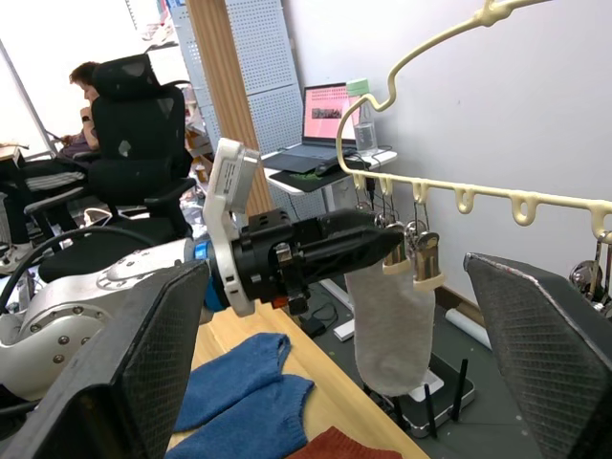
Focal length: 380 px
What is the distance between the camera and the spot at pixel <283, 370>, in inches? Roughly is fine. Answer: Around 18 in
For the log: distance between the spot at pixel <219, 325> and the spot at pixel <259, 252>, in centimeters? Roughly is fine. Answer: Around 35 cm
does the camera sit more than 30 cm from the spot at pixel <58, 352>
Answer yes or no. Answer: No
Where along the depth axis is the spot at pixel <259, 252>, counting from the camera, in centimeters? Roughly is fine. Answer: Around 25 cm
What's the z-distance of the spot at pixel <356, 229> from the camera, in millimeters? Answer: Around 264 mm
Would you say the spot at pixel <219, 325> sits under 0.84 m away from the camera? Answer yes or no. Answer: Yes
